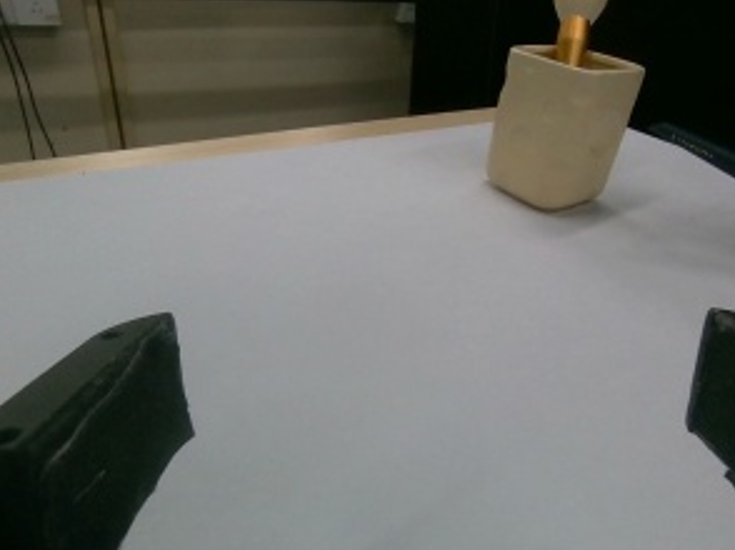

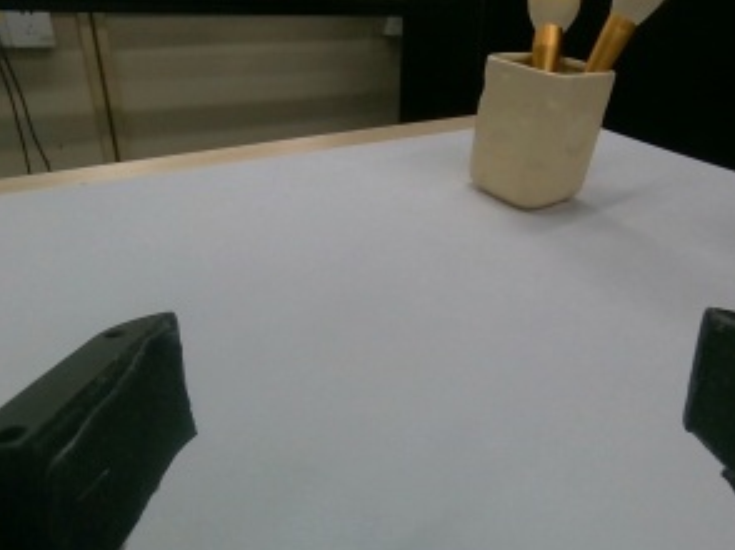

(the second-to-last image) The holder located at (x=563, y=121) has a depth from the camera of 15.3 inches.
